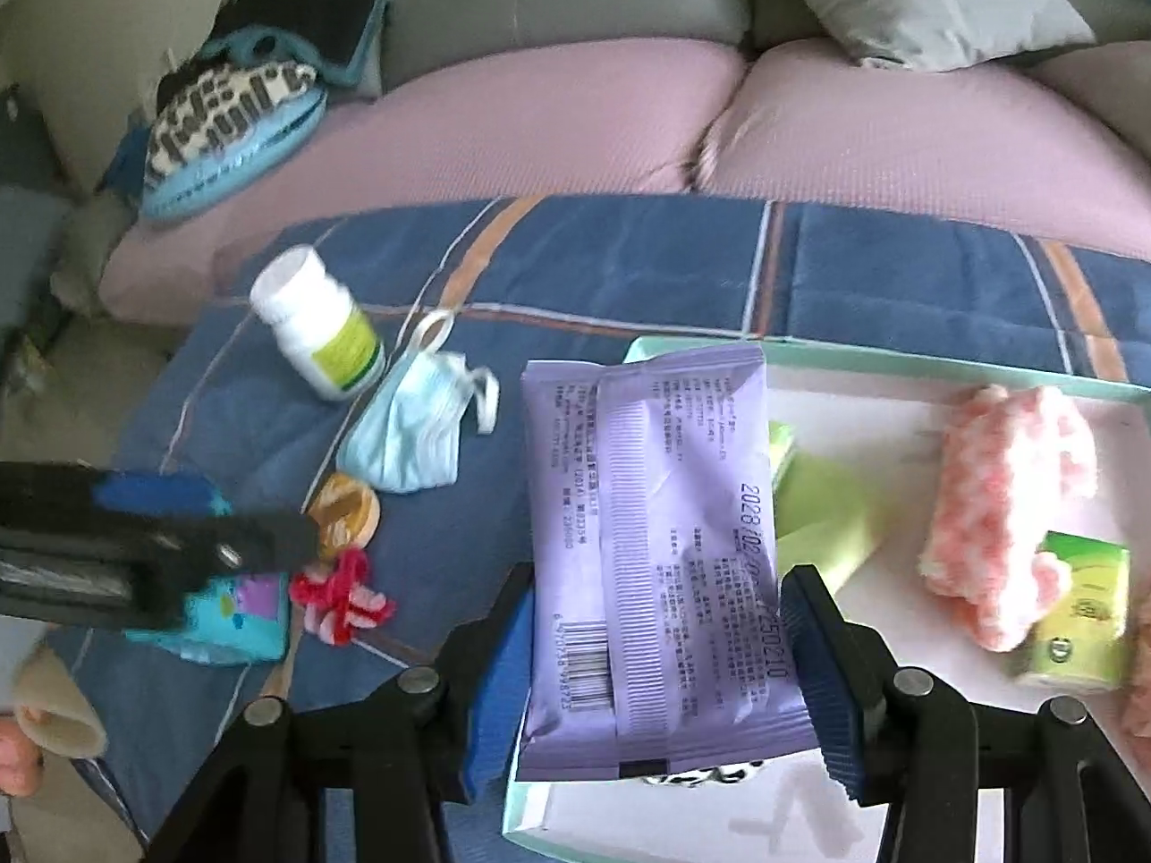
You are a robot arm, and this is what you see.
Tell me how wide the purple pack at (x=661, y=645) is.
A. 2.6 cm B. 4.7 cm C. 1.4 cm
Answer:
B
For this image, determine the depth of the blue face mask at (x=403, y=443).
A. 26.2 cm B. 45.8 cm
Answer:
A
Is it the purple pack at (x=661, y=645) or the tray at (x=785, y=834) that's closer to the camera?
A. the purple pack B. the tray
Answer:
A
